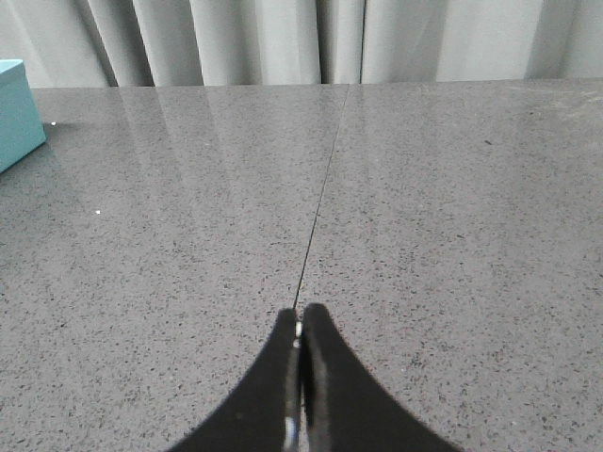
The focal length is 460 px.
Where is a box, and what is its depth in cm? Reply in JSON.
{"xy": [22, 132], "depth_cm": 55.2}
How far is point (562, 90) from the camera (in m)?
0.601
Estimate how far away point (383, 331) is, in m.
0.308
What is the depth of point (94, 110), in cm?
67.3
